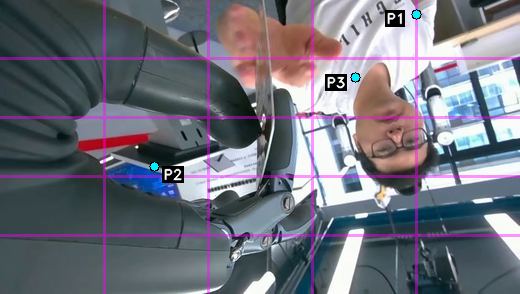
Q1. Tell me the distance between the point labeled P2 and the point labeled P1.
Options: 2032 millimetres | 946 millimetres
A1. 946 millimetres

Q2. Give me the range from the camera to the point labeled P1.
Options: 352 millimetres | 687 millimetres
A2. 687 millimetres

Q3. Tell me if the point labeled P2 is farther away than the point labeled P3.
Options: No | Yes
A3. Yes

